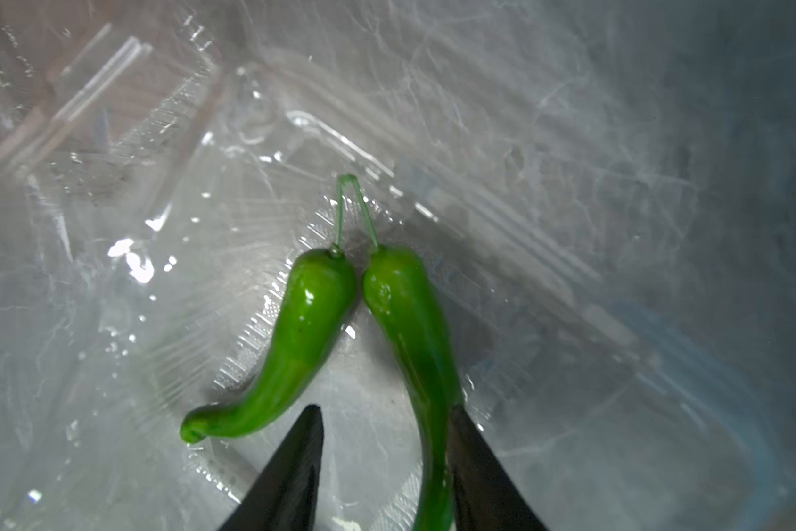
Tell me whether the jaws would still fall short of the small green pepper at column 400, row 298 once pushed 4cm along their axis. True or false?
False.

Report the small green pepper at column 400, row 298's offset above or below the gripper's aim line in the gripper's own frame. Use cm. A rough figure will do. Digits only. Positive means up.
3

